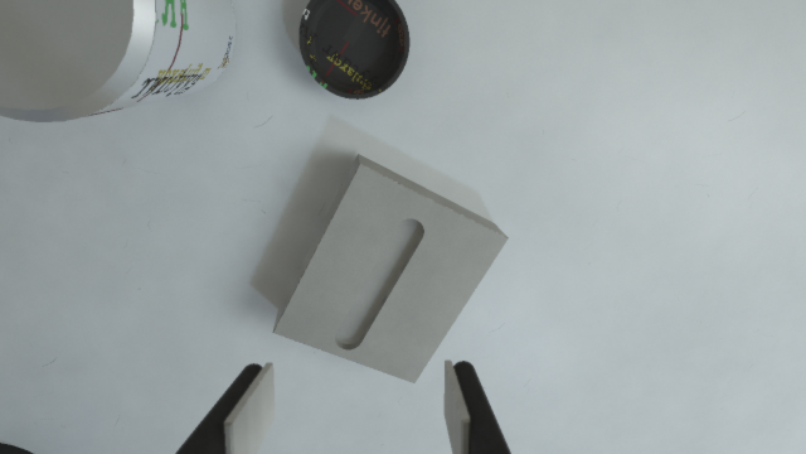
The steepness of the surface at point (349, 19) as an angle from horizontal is 0°.
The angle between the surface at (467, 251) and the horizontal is 0°.
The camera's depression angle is 68°.
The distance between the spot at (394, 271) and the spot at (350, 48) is 13 cm.
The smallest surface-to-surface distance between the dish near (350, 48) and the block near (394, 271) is 3 cm.
